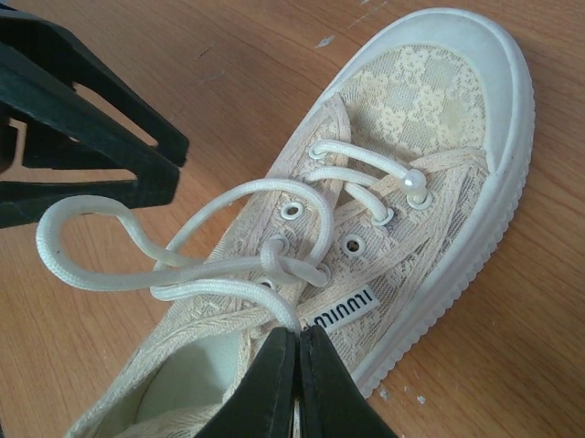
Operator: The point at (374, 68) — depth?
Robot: Its depth is about 6.0 inches.
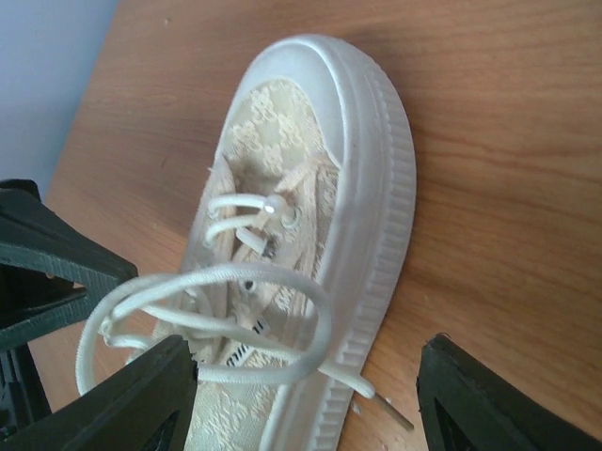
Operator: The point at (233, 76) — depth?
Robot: Its depth is about 11.1 inches.
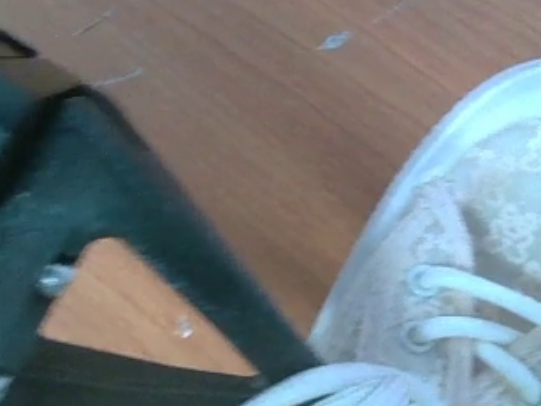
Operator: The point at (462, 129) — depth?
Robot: Its depth is about 7.5 inches.
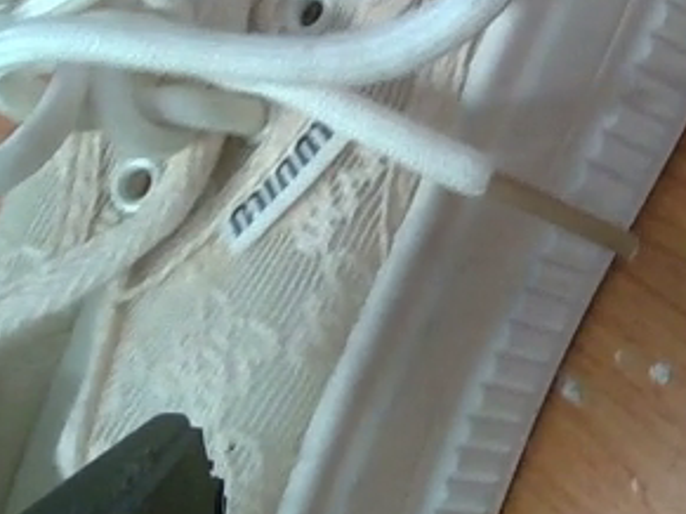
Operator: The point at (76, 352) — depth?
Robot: Its depth is about 5.8 inches.
